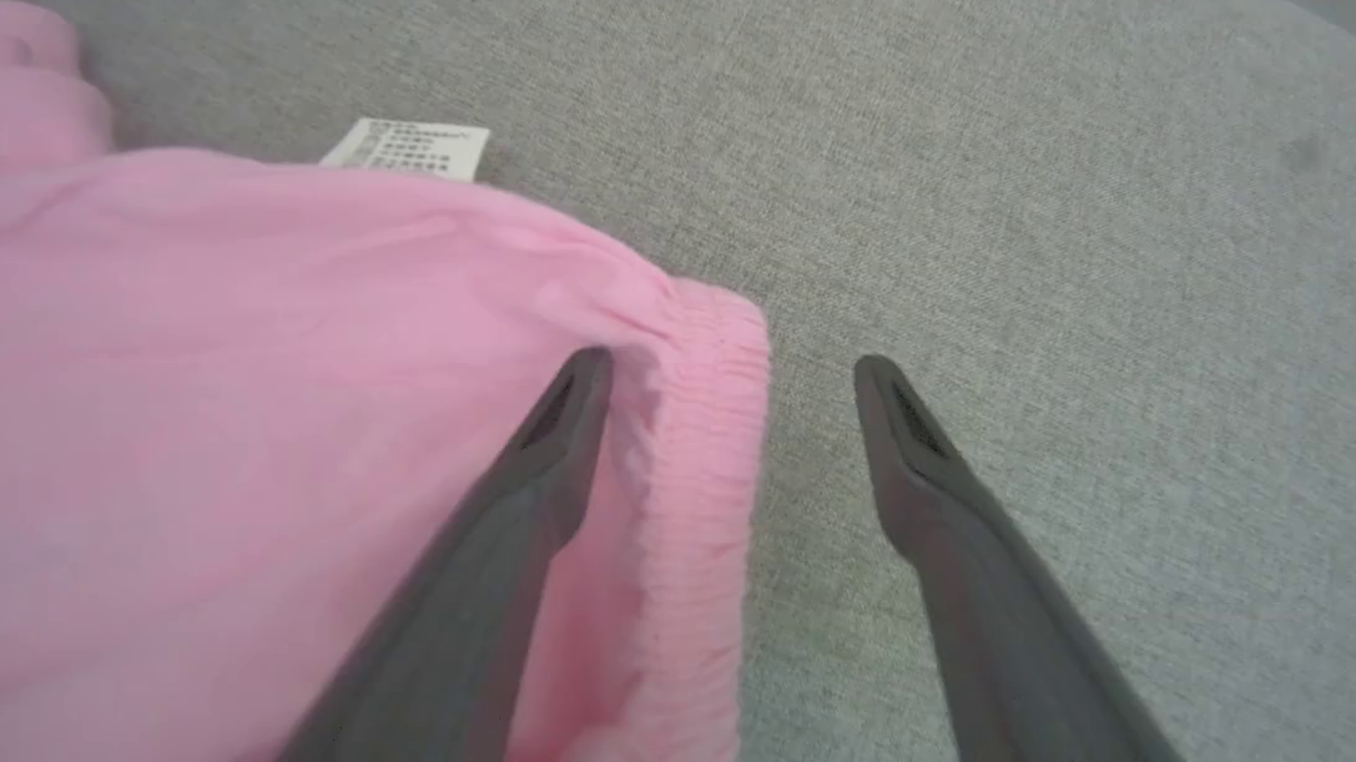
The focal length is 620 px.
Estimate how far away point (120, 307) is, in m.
0.112
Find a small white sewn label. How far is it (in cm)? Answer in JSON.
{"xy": [433, 149], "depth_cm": 13.2}
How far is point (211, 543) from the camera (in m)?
0.107
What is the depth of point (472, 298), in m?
0.116
